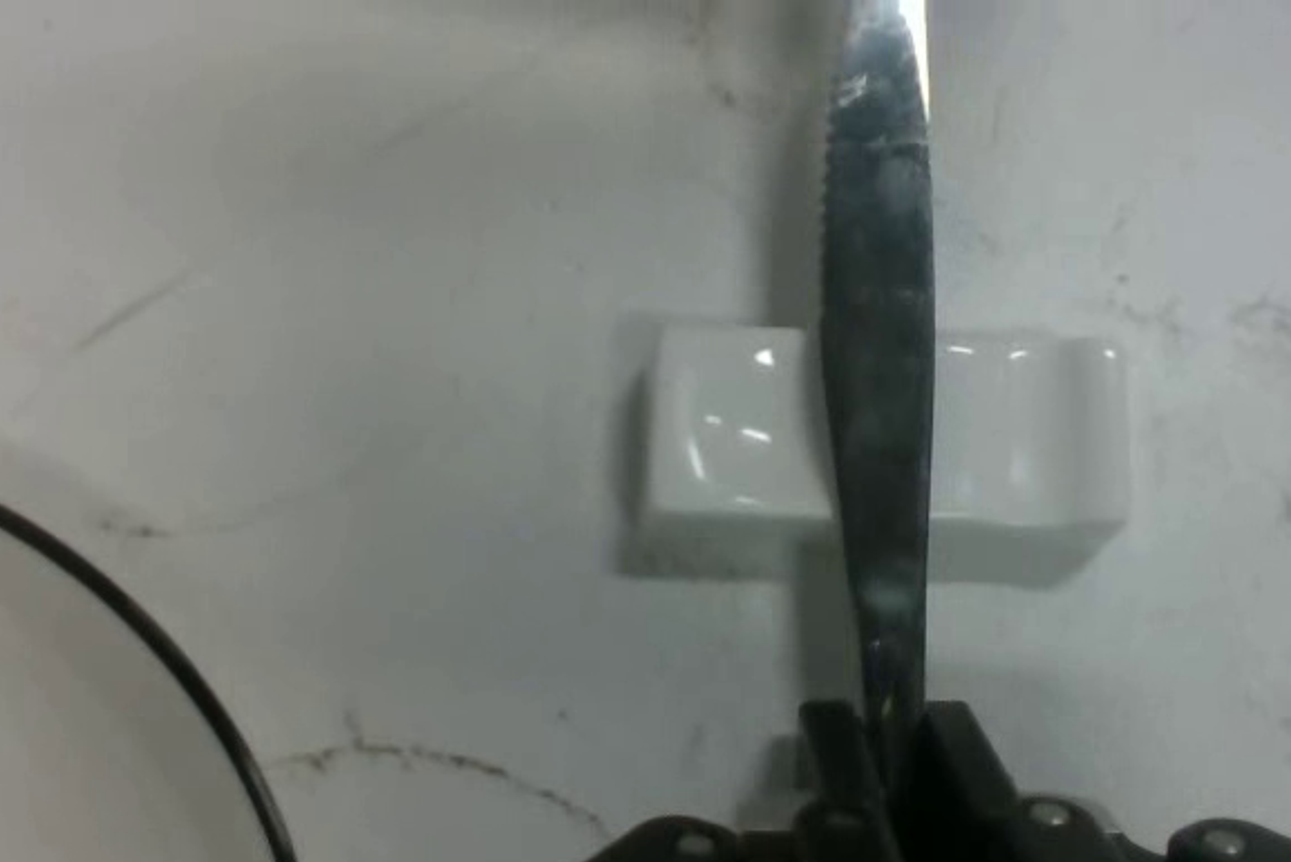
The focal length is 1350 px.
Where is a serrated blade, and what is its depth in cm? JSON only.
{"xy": [875, 334], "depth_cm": 20.3}
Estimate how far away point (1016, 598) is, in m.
0.220
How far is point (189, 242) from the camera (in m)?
0.230
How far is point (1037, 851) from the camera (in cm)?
13.0
